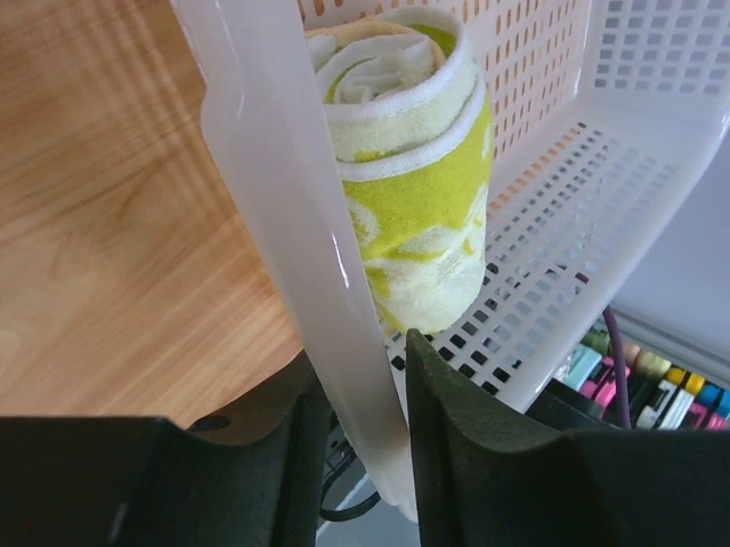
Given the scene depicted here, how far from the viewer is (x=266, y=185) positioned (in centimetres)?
7.3

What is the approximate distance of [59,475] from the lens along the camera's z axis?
0.031m

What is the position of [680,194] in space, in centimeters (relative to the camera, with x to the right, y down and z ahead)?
(19.5, -5.2, 27.8)

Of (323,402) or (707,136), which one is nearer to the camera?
(323,402)

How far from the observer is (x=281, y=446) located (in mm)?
61

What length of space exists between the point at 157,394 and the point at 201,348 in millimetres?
26

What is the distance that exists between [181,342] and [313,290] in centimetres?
12.3

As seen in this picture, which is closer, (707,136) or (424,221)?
(424,221)

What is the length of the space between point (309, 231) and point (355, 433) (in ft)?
0.208

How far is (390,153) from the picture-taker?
5.54 inches

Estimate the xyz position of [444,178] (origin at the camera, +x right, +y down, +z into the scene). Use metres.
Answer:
(0.025, -0.034, 0.154)

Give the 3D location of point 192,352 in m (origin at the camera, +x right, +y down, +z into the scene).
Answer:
(-0.078, 0.033, 0.193)

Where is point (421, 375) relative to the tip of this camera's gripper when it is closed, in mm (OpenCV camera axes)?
(12, 2, -49)

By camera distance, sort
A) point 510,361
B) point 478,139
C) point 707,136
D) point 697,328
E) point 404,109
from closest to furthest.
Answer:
point 404,109, point 478,139, point 510,361, point 707,136, point 697,328

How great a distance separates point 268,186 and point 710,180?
1.556 ft

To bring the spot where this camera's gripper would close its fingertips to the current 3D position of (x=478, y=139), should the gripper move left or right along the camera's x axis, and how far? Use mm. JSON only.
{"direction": "right", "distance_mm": 39}

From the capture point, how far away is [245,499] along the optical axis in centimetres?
5.5

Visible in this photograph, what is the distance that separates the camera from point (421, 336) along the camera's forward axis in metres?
0.131

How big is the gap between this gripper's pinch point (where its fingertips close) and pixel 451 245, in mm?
59

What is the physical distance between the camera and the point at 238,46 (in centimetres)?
6.0

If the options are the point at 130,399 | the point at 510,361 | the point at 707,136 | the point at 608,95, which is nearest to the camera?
the point at 130,399

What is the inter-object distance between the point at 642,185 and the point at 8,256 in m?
0.327

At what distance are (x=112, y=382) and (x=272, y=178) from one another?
5.58 inches

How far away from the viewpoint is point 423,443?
0.091m

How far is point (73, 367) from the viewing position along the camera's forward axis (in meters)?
0.157

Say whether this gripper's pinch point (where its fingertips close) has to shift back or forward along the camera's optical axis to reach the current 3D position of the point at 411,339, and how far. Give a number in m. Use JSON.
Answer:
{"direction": "back", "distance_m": 0.021}

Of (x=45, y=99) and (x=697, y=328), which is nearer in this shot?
(x=45, y=99)
